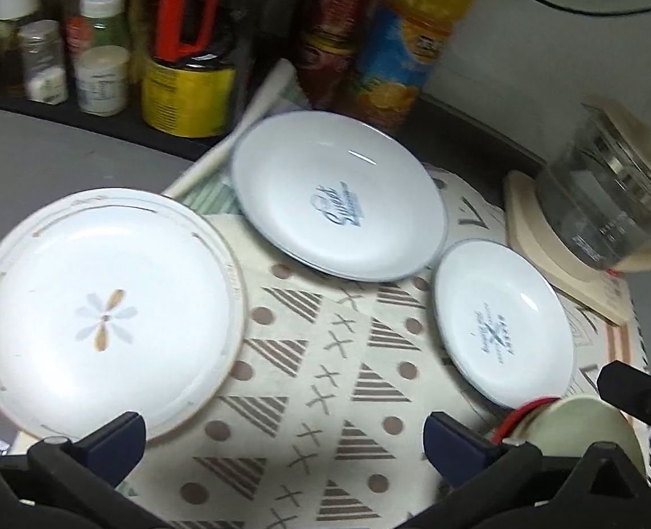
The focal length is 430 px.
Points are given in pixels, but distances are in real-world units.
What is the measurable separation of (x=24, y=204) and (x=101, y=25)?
6.99 inches

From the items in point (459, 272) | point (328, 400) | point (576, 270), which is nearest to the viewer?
point (328, 400)

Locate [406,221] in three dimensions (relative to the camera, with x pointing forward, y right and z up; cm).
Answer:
(39.8, 7.6, 4.1)

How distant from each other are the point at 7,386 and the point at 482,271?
0.41 meters

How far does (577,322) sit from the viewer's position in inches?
16.90

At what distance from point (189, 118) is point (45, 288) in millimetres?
188

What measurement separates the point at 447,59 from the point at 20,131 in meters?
0.48

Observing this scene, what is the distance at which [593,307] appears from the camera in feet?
1.44

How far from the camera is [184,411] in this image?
0.24m

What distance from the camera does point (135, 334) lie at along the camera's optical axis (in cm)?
27.2

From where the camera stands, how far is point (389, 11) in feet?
1.16

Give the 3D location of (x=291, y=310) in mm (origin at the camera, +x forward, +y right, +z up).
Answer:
(322, -26, -35)

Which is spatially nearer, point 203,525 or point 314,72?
point 203,525

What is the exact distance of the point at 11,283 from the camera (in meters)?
0.25

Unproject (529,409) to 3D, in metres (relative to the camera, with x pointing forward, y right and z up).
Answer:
(0.252, 0.140, -0.093)

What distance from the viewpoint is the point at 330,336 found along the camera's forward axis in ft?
1.05

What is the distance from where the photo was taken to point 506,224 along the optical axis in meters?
0.47

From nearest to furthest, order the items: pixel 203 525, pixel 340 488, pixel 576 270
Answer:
pixel 203 525 → pixel 340 488 → pixel 576 270

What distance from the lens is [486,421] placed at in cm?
32.5

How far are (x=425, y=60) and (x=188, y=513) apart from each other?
1.432ft

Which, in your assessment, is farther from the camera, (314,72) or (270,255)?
(314,72)

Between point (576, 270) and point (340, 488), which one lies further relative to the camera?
point (576, 270)

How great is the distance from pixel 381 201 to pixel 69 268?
287 millimetres
